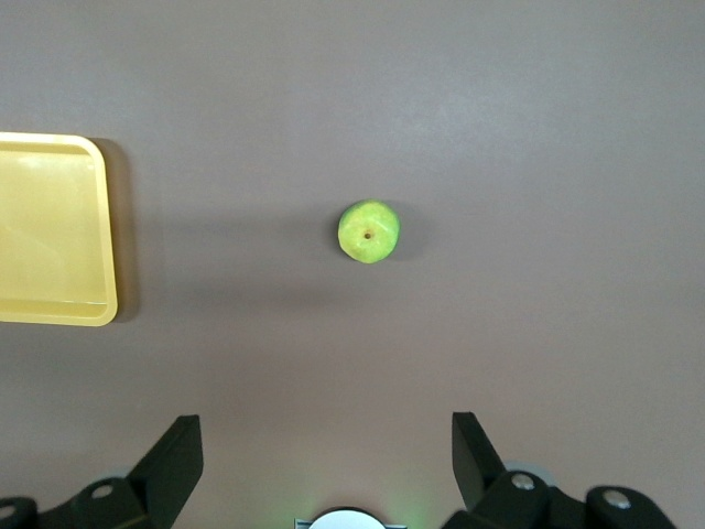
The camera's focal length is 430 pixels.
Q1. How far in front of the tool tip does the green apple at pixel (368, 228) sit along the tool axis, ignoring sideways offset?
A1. Approximately 36 centimeters.

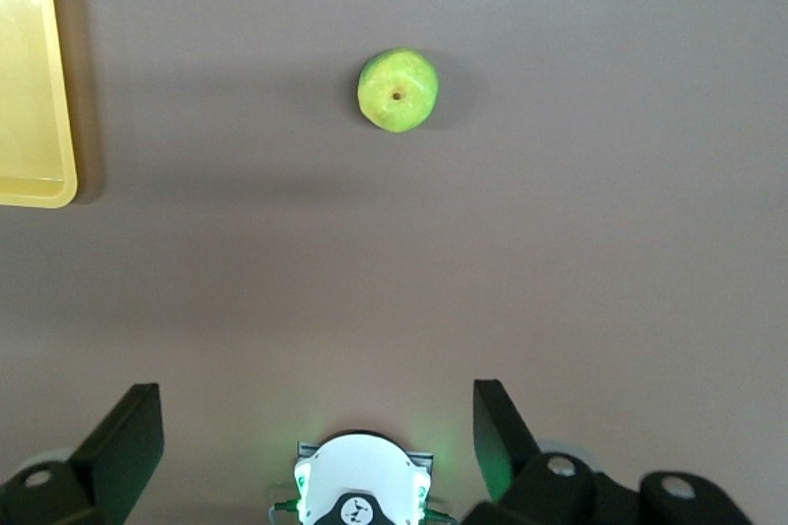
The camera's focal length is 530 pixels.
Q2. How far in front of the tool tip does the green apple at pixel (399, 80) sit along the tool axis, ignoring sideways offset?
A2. Approximately 34 centimeters.

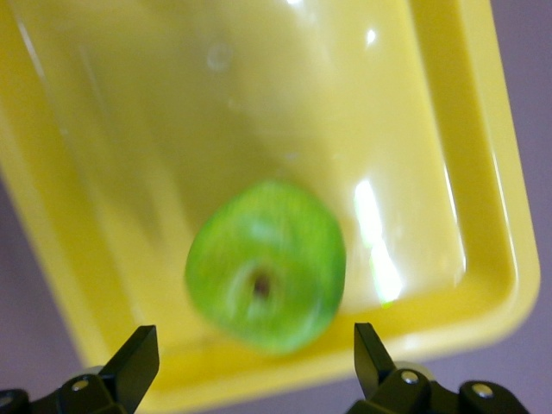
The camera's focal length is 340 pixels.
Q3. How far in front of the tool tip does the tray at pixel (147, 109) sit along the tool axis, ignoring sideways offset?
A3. Approximately 5 centimeters.

